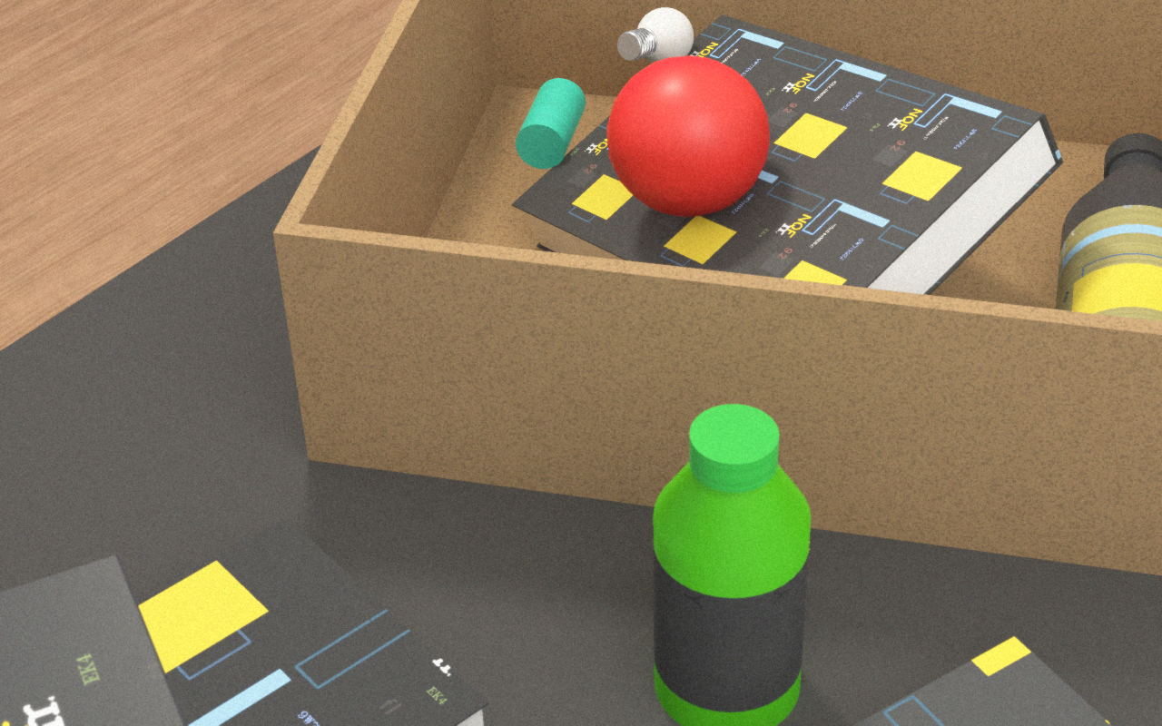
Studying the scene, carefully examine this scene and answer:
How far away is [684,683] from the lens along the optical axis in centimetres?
73.5

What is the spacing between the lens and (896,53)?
101.4 centimetres

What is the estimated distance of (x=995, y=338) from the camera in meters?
0.74

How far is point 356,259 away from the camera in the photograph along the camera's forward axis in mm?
788

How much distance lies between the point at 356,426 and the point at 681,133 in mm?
180

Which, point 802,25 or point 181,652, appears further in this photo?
point 802,25

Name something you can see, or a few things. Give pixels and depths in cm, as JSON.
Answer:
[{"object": "book", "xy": [825, 179], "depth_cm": 86.4}, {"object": "cylinder", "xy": [550, 123], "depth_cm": 95.1}]

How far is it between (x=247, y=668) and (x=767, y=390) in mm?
222

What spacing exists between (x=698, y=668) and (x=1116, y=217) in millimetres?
293

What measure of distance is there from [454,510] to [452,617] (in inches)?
2.34

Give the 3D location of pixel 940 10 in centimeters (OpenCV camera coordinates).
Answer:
(17.5, -17.1, 99.4)

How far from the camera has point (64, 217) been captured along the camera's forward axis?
83.55 inches

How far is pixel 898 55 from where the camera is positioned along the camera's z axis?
1.01 metres

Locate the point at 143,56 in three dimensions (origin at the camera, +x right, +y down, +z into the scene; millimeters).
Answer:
(-504, -353, 2358)

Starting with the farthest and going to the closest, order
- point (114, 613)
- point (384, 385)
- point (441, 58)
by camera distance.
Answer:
point (441, 58) → point (384, 385) → point (114, 613)

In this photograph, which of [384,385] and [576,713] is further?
[384,385]

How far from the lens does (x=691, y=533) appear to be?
2.272 feet

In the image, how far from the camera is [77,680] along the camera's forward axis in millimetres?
506
